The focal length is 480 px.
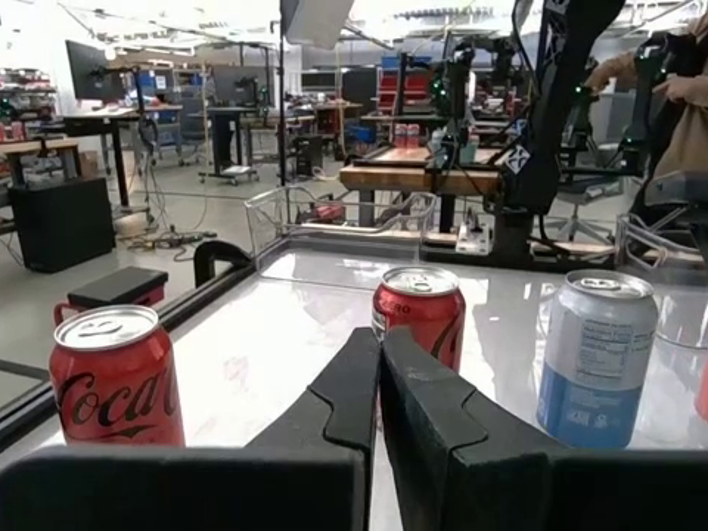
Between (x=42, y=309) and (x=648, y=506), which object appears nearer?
(x=648, y=506)

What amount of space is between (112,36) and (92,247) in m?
1.900

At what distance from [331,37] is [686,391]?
2.134 metres

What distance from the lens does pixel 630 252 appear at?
2.238 ft

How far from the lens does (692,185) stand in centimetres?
32.3

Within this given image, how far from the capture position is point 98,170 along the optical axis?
11.924ft

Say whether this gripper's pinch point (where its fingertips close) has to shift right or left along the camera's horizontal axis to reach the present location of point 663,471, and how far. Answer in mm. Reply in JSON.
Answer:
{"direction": "right", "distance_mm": 17}

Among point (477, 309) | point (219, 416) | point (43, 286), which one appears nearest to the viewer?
point (219, 416)

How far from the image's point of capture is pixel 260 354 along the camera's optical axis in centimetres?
48.7

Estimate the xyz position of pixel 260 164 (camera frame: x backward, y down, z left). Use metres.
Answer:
(-5.094, -1.080, 1.006)

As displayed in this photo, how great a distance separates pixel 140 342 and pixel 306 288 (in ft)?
1.337

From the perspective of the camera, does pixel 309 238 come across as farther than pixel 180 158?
No

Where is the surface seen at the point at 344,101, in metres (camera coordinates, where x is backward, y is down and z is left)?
(-4.655, -1.597, 0.097)

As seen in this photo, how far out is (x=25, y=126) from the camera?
3.279 m

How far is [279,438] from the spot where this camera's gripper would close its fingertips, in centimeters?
5.3

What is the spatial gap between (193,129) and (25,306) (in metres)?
2.637

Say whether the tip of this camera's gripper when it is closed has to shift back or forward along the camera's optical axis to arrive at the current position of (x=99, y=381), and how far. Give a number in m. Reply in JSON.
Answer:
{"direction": "forward", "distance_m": 0.135}

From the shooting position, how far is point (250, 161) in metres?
4.831

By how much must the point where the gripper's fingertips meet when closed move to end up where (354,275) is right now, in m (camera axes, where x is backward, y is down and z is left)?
(-0.598, -0.006, 0.006)

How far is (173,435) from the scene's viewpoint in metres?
0.285

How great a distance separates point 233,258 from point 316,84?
4.425 meters

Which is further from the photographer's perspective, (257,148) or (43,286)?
(257,148)

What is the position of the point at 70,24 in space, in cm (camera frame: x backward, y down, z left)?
(-386.3, -200.0, 235.5)

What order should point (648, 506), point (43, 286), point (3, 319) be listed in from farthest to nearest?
point (43, 286) → point (3, 319) → point (648, 506)

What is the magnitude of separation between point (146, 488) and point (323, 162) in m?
4.965

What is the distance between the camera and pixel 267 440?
0.059 metres

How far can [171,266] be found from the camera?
3274 millimetres
